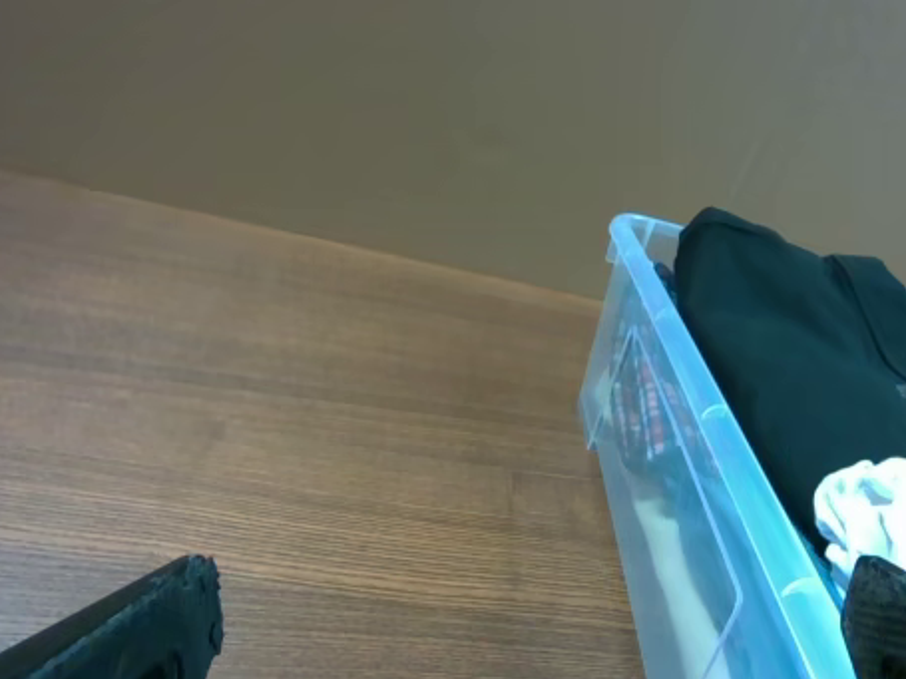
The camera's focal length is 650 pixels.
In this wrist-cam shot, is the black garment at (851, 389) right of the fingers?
Yes.
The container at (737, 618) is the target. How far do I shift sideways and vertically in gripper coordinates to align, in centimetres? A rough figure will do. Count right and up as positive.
[7, -10]
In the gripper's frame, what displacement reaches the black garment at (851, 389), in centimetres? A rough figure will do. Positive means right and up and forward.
[16, -9, 22]
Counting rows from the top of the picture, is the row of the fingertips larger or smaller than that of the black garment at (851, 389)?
Larger.
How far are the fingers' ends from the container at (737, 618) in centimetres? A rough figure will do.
14
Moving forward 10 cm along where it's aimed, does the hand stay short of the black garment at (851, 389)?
Yes.
